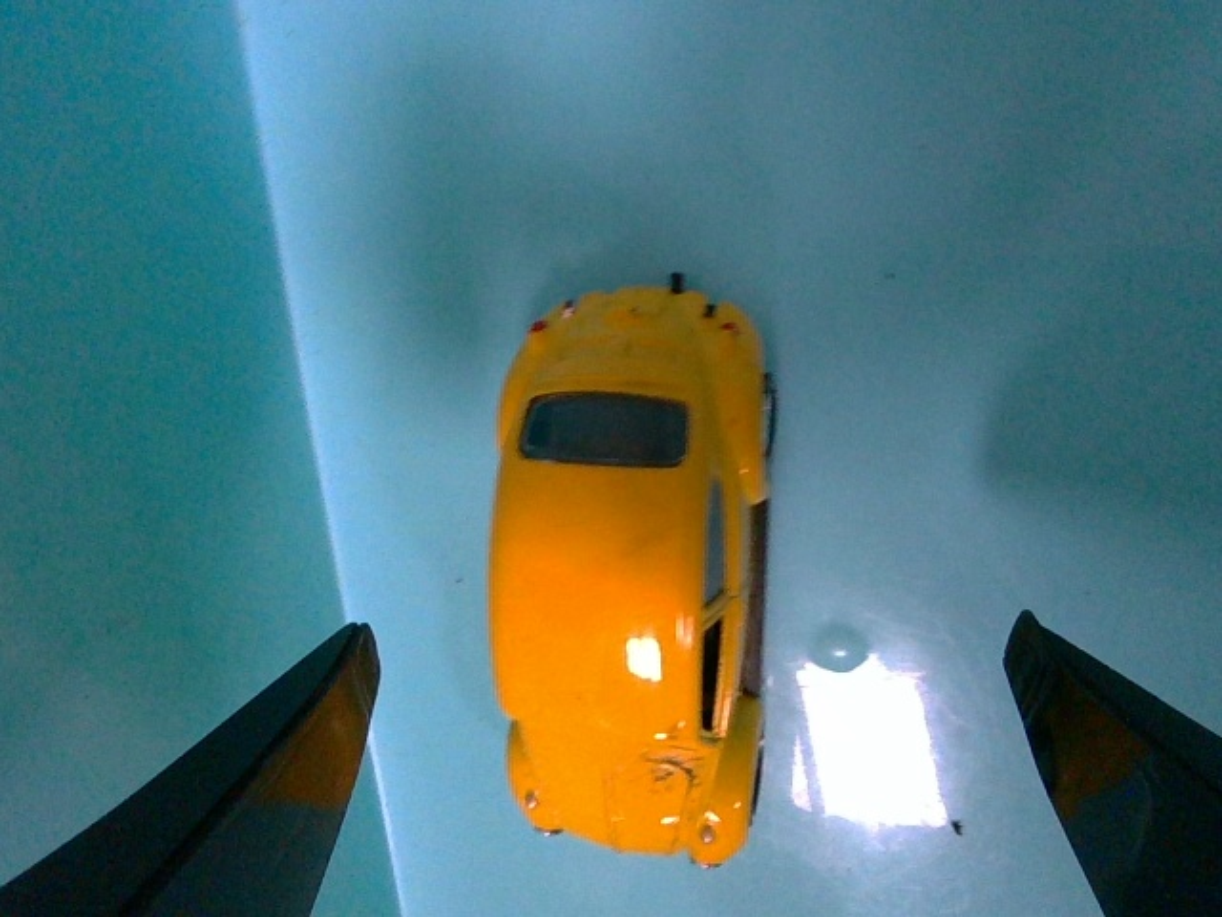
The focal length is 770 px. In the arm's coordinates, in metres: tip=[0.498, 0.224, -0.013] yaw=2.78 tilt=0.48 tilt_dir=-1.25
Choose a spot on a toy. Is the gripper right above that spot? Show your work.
Toy: at (629, 562)
Going straight down, the gripper lands at: (677, 629)
Gap right in the image: about -0.007 m
Gap up in the image: about 0.008 m
Image right, in the arm's axes = (cos(yaw), sin(yaw)) = (cos(2.78), sin(2.78)) = (-0.935, 0.354)
Image up, in the arm's axes = (-sin(yaw), cos(yaw)) = (-0.354, -0.935)
Move = gap right * image right + gap up * image up = -0.007 * (-0.935, 0.354) + 0.008 * (-0.354, -0.935) = (0.004, -0.010) m
Goal = tip + move = (0.498, 0.224) + (0.004, -0.010) = (0.502, 0.214) m
Length of the move = sqrt(0.004^2 + (-0.010)^2) = 0.011 m
Lined up (within 0.02 m)? 0.011 < 0.02, so yes
